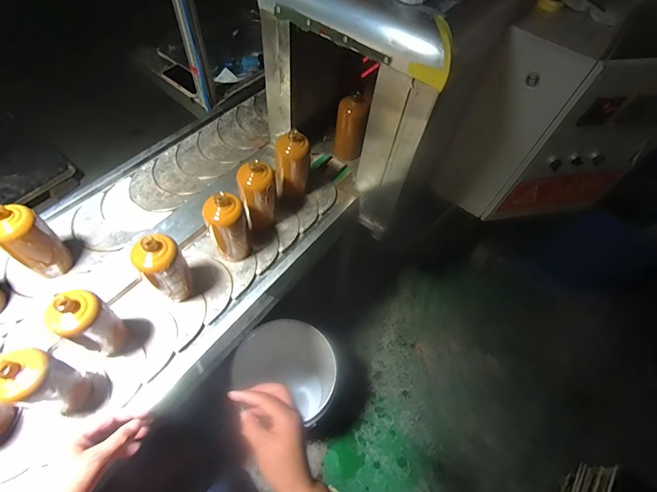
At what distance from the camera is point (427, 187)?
44.22 inches

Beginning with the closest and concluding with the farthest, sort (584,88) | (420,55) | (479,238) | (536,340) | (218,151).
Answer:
1. (420,55)
2. (584,88)
3. (218,151)
4. (536,340)
5. (479,238)

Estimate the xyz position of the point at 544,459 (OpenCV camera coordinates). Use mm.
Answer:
(730, 724, 1201)

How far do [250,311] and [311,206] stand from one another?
0.313 metres

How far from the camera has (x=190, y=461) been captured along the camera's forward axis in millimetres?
1051

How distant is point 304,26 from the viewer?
2.217 ft

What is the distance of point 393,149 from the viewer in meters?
0.773

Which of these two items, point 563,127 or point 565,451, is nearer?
point 563,127

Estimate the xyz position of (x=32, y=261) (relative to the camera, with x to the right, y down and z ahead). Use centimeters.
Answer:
(-62.1, 3.2, 74.4)

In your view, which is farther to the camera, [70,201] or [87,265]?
[70,201]

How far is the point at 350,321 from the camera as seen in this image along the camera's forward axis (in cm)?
139.9

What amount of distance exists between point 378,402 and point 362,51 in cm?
115.3

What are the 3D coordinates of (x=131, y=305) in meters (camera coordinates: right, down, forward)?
(-0.422, 0.128, 0.762)

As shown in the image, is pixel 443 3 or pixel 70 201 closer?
pixel 443 3

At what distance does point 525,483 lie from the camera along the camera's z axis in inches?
46.89

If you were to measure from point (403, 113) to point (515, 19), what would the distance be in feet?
1.106

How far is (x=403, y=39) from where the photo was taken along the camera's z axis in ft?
1.961

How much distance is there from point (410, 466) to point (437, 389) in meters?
0.325

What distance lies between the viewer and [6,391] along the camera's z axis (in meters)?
0.503

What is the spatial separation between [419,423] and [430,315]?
44.4cm

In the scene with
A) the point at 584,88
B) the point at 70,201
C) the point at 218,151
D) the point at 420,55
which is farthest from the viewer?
the point at 218,151

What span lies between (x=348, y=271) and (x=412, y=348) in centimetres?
42.2

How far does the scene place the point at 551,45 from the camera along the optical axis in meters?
0.696
